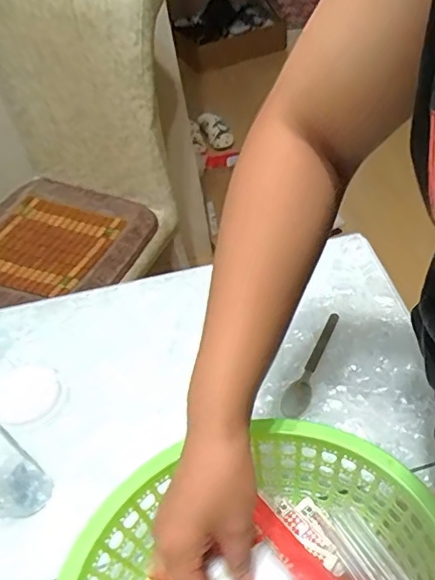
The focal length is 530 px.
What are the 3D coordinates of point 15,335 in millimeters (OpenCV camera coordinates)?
(-251, 67, 735)

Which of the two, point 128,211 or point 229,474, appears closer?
point 229,474

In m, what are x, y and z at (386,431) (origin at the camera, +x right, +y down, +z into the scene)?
(0.196, 0.164, 0.570)

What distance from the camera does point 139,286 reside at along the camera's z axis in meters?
0.775

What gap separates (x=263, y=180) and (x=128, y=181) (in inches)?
39.71

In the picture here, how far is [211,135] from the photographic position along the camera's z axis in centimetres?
240.9

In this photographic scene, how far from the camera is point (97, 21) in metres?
1.135

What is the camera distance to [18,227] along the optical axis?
1372 mm

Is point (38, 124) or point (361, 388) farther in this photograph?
point (38, 124)

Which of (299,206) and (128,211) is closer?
(299,206)

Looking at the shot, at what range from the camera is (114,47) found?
1.152 m

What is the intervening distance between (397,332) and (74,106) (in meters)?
0.924

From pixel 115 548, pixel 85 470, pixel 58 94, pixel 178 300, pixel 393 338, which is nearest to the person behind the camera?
pixel 115 548

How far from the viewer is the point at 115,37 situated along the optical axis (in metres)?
1.136

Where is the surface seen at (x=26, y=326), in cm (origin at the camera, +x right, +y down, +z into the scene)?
(-24.0, 5.5, 74.3)

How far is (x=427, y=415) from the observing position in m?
0.570

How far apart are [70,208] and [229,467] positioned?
1134 millimetres

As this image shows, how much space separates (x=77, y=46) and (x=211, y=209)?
0.855 meters

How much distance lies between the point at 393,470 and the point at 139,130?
100.8cm

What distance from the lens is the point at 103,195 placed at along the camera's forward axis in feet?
4.682

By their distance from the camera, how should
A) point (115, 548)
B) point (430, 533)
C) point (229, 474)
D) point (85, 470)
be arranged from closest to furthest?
point (229, 474) < point (430, 533) < point (115, 548) < point (85, 470)

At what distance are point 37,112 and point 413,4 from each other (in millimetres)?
1240

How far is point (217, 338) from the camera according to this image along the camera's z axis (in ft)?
1.267
